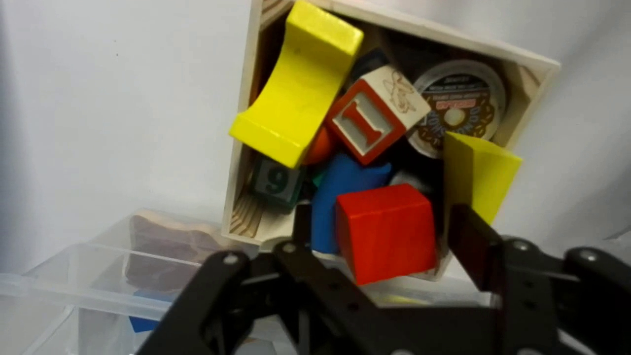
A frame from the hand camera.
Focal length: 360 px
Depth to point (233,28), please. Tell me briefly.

Around 20.5 cm.

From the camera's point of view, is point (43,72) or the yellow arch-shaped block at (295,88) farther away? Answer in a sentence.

Point (43,72) sits farther back.

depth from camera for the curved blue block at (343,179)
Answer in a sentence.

It's 18.1 cm away.

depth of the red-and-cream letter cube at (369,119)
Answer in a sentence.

It's 15.7 cm away.

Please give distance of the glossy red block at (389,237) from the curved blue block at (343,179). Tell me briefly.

Estimated: 3.7 cm.

